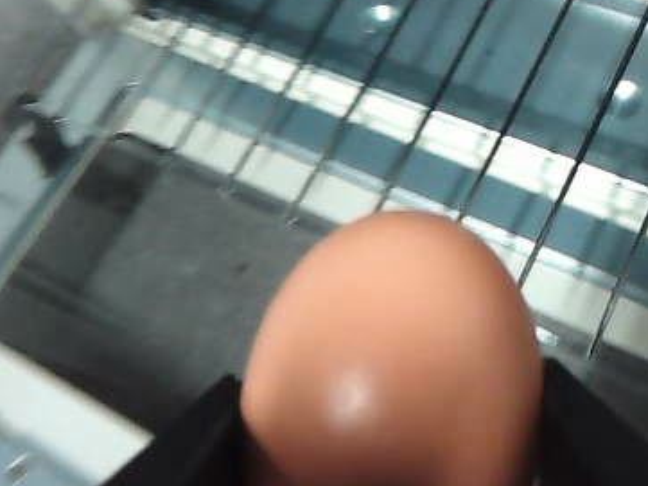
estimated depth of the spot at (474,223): 27.4 cm
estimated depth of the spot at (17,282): 34.9 cm
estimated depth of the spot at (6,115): 34.9 cm
